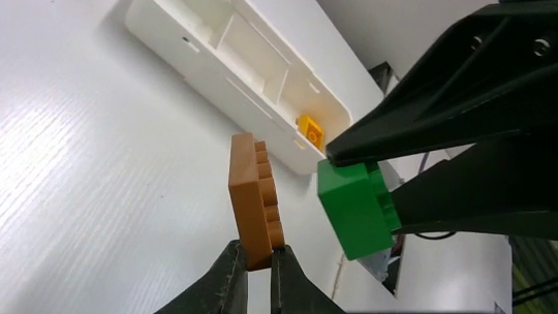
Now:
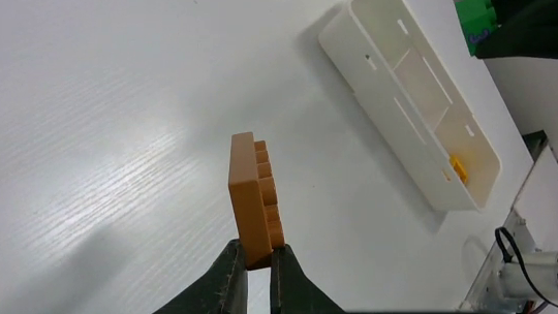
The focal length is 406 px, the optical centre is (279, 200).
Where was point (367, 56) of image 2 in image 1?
[185, 39]
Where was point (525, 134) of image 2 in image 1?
[370, 69]
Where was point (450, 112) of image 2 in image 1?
[290, 73]
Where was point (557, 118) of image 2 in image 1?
[395, 47]
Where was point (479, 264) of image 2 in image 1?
hidden
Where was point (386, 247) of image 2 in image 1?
hidden
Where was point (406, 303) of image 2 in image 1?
hidden
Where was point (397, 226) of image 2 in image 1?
hidden
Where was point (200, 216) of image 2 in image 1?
[31, 280]
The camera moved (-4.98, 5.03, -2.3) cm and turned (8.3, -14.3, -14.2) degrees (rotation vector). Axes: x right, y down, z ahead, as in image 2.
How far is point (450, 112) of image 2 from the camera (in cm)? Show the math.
Match in image 1: (290, 73)
Lens distortion: small
Without the rotation = (290, 73) rotated by (-8.3, 14.3, 14.2) degrees = (416, 150)
Shift in y = 150 - 112 = 38 px
Pixels from centre = 150 - 200 = -50 px
Depth = (focal length · move down - pixels from centre · move ahead) / shift = (406 · 5.03 - (-50) · (-2.3)) / 38 = (2042.18 - 115) / 38 = 1927.18 / 38 = 50.7 cm
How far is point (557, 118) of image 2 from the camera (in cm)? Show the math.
Match in image 1: (395, 47)
Lens distortion: small
Without the rotation = (395, 47) rotated by (-8.3, 14.3, 14.2) degrees = (539, 145)
Shift in y = 145 - 118 = 27 px
Pixels from centre = 145 - 200 = -55 px
Depth = (focal length · move down - pixels from centre · move ahead) / shift = (406 · 5.03 - (-55) · (-2.3)) / 27 = (2042.18 - 126.5) / 27 = 1915.68 / 27 = 71.0 cm
